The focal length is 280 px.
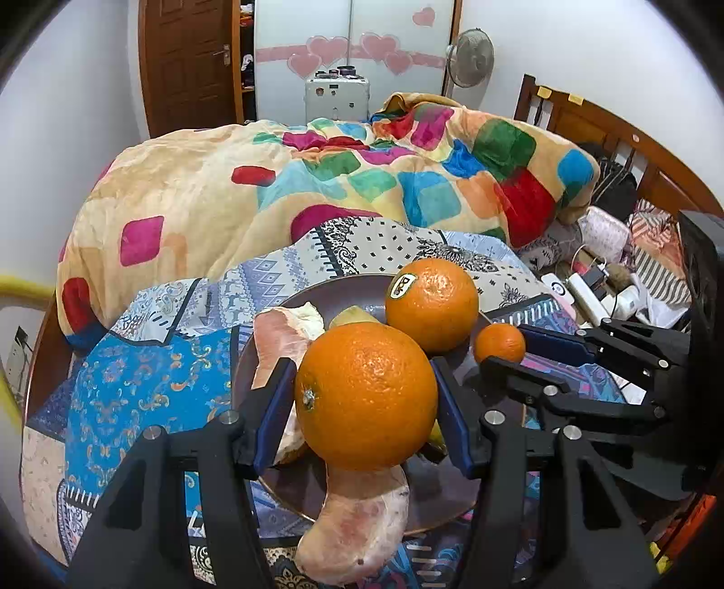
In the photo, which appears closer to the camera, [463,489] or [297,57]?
[463,489]

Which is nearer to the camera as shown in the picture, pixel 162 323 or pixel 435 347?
pixel 435 347

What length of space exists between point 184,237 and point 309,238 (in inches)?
7.79

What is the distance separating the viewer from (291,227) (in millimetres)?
343

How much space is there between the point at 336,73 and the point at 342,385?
68.64 inches

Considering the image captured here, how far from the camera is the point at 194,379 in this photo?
0.574ft

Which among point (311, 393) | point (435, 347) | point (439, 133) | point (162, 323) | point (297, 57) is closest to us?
point (311, 393)

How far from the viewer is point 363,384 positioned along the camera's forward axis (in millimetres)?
89

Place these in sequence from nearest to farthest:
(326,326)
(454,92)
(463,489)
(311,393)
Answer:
(311,393) < (463,489) < (326,326) < (454,92)

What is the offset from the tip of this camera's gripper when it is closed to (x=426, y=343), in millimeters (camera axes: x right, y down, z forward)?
(41, -2, 44)

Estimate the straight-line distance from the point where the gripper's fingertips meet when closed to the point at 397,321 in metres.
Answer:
0.06

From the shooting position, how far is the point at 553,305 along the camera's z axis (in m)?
0.24

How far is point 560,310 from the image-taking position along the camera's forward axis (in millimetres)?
235

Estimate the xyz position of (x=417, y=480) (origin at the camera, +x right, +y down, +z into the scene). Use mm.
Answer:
(32, 110, 133)

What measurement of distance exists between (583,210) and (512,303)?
0.57 meters

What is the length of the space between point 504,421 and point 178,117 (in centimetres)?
268.1

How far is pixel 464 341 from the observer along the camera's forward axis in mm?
200

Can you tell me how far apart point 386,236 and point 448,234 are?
0.13 metres

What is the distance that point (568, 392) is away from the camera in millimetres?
98

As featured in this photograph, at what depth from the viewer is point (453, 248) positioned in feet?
1.02

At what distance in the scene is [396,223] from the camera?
37.4 cm

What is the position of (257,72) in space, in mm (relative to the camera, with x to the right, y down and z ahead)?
(-664, -1379, 1244)

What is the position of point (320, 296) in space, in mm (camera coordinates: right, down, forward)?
(-34, 3, 219)

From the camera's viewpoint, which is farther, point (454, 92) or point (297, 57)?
point (454, 92)

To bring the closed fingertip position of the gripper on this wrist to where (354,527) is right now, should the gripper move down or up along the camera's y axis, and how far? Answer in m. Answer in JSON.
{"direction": "down", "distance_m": 0.068}

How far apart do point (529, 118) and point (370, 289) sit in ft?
5.24

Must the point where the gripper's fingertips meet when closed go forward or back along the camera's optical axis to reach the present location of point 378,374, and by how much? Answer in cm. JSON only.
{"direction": "back", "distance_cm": 4.0}
